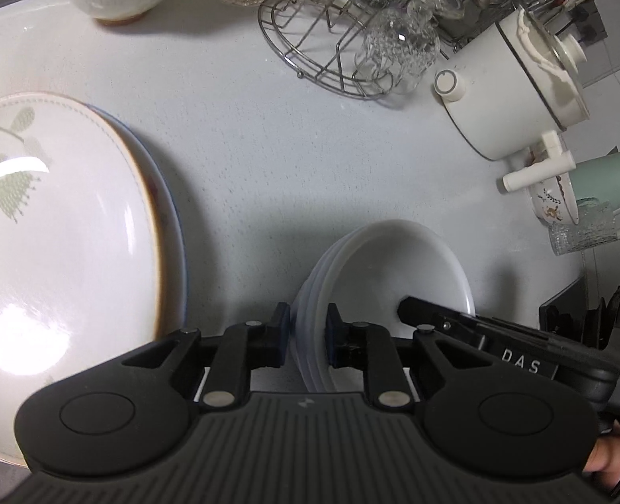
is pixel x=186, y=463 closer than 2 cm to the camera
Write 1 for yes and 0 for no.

0

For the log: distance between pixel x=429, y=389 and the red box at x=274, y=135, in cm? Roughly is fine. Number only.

Not in frame

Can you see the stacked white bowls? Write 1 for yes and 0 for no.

1

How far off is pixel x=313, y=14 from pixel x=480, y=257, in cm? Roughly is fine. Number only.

33

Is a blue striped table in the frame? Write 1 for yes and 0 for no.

0

